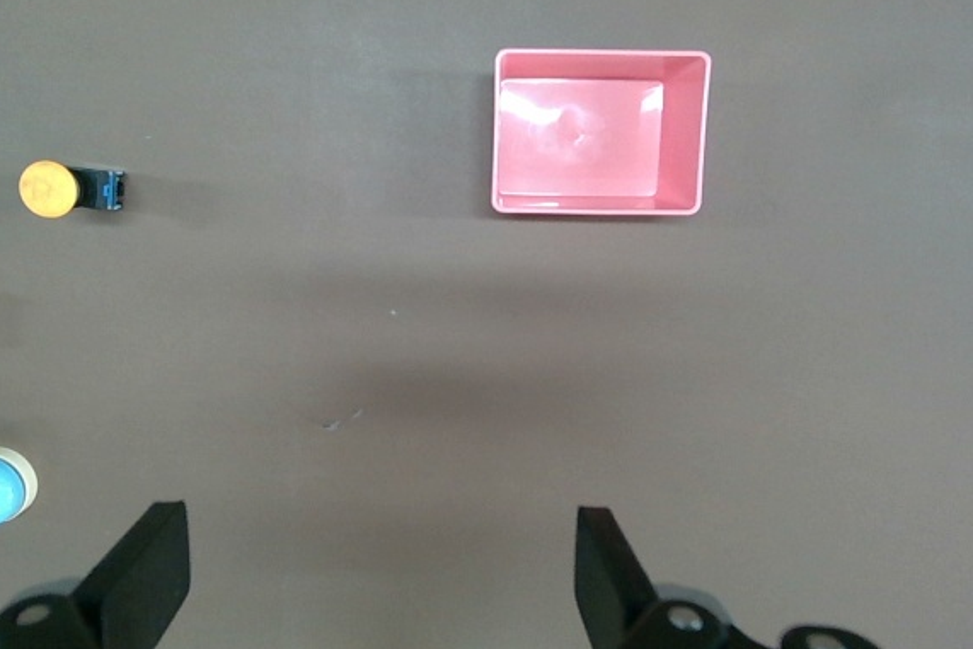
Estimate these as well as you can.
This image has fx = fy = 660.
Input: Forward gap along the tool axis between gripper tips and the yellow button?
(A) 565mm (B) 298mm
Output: B
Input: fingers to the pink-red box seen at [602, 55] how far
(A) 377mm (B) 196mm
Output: A
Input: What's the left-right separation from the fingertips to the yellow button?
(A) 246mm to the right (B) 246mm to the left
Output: B
